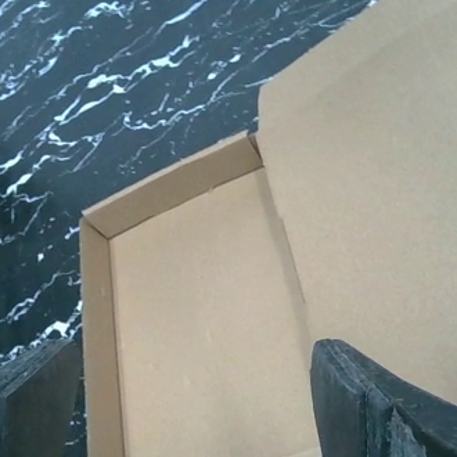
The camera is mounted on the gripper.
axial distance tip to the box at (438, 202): 0.105 metres.
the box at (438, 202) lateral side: Right.
